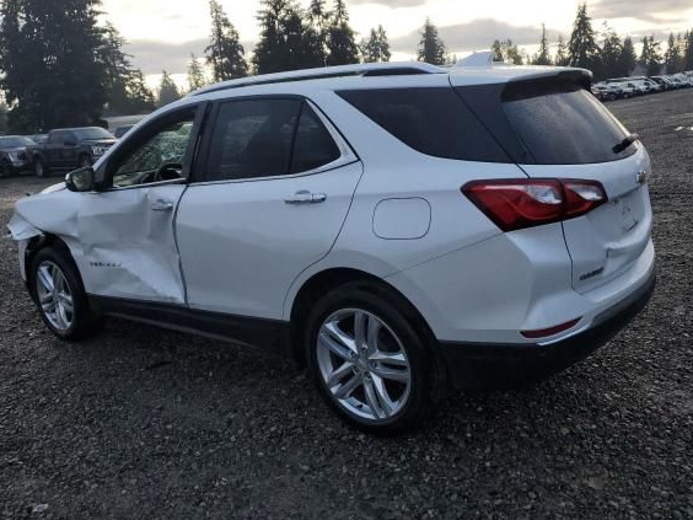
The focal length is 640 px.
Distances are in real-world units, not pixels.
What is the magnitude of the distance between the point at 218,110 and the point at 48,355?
234cm

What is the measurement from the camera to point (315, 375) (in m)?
3.40

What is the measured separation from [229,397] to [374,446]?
1.05 m

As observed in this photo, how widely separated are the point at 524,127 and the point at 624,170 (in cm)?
61

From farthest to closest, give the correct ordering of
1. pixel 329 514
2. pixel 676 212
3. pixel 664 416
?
pixel 676 212, pixel 664 416, pixel 329 514

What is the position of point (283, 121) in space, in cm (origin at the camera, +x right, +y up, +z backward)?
(-34, 75, -344)

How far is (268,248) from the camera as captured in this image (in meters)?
3.33

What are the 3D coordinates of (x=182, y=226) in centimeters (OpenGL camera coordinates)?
(-96, 20, -375)

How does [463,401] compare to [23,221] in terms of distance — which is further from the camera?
[23,221]

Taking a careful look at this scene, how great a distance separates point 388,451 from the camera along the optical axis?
10.4 ft

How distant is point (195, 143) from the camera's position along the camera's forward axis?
383cm

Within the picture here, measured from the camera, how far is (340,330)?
10.6 feet

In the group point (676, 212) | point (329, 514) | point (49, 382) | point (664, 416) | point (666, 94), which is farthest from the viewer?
point (666, 94)

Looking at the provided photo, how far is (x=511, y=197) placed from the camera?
8.69 feet

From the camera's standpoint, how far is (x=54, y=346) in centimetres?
491

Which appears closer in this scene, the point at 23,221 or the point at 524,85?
the point at 524,85

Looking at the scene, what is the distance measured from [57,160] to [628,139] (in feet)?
70.9

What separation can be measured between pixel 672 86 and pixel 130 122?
52873mm

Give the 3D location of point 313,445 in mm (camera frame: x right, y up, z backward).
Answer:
(-166, -944, -3276)

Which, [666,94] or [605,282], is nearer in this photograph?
[605,282]

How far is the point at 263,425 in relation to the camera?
3493 mm

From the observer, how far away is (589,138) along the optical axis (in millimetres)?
3050

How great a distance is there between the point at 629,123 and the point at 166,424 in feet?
76.5
